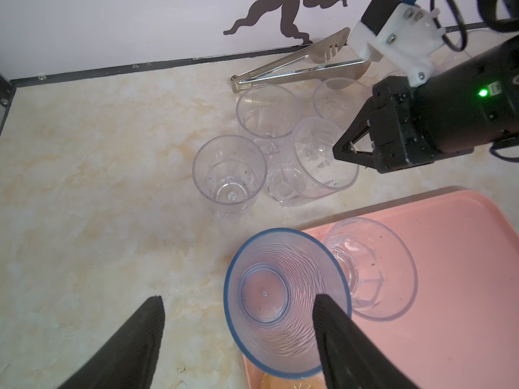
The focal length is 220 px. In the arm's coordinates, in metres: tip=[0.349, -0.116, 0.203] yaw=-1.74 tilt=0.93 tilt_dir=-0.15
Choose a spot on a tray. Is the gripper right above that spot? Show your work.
Tray: at (467, 338)
Going straight down, the gripper lands at: (236, 308)
Gap right in the image ≈ 0.261 m
Gap up in the image ≈ -0.033 m
Image right, in the arm's axes = (cos(yaw), sin(yaw)) = (cos(-1.74), sin(-1.74)) = (-0.168, -0.986)
Image up, in the arm's axes = (-sin(yaw), cos(yaw)) = (0.986, -0.168)
Move = gap right × image right + gap up × image up = 0.261 × (-0.168, -0.986) + (-0.033) × (0.986, -0.168) = (-0.076, -0.252) m
Goal = tip + move = (0.349, -0.116) + (-0.076, -0.252) = (0.273, -0.368) m
Length of the move = √((-0.076)² + (-0.252)²) = 0.263 m
Lined up (within 0.02 m)? 0.263 ≥ 0.02, so no
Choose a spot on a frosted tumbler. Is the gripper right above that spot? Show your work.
Frosted tumbler: at (236, 187)
Going straight down, the gripper lands at: (236, 308)
Gap right in the image ≈ -0.002 m
Gap up in the image ≈ 0.149 m
Image right, in the arm's axes = (cos(yaw), sin(yaw)) = (cos(-1.74), sin(-1.74)) = (-0.168, -0.986)
Image up, in the arm's axes = (-sin(yaw), cos(yaw)) = (0.986, -0.168)
Move = gap right × image right + gap up × image up = -0.002 × (-0.168, -0.986) + 0.149 × (0.986, -0.168) = (0.147, -0.023) m
Goal = tip + move = (0.349, -0.116) + (0.147, -0.023) = (0.496, -0.139) m
Length of the move = √(0.147² + (-0.023)²) = 0.149 m
Lined up (within 0.02 m)? 0.149 ≥ 0.02, so no
